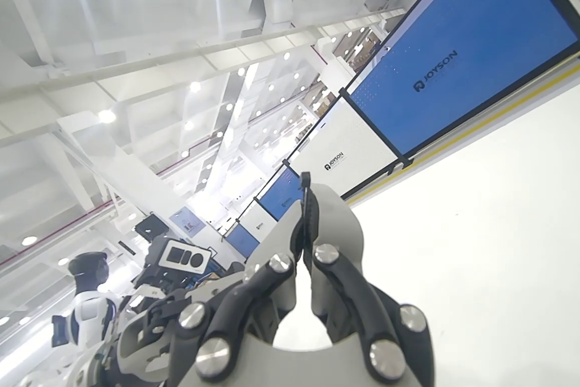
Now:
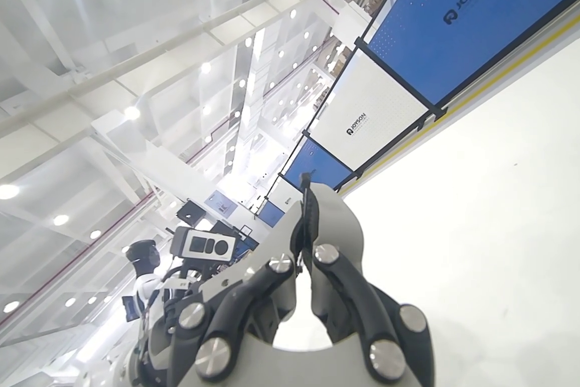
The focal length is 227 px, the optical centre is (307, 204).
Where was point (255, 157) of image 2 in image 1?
[231, 179]
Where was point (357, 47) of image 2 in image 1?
[341, 96]
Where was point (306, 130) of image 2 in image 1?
[287, 159]
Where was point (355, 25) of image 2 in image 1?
[341, 76]
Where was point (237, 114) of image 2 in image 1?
[219, 134]
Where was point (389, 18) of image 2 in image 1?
[369, 77]
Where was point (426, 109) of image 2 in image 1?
[395, 157]
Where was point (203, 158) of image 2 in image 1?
[176, 172]
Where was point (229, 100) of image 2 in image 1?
[213, 120]
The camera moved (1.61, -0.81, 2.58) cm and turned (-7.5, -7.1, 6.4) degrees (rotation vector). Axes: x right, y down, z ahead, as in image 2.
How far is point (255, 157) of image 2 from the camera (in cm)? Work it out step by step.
Same point in image 1: (231, 179)
Lens distortion: small
Without the rotation = (231, 179) rotated by (7.5, 7.1, -6.4) degrees = (256, 157)
Parallax in x = 256 − 255 = 1 px, too small to triangulate
Depth by eye ≈ 802.5 cm
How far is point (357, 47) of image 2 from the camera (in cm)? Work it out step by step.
Same point in image 1: (341, 96)
Lens distortion: small
Without the rotation = (341, 96) rotated by (7.5, 7.1, -6.4) degrees = (359, 48)
Parallax in x = 359 − 357 = 2 px, too small to triangulate
Depth by eye ≈ 219.0 cm
